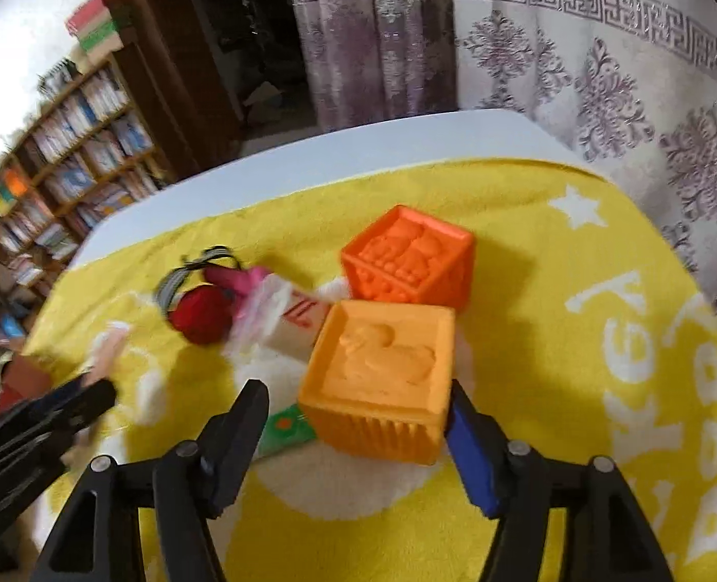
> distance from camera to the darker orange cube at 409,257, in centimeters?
15.4 cm.
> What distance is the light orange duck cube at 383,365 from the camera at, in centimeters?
11.6 cm.
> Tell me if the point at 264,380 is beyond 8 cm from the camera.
Yes.
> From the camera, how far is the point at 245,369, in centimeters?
18.6 cm.
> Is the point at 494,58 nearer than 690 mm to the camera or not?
Yes.
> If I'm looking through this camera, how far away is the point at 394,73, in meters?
0.476 m.
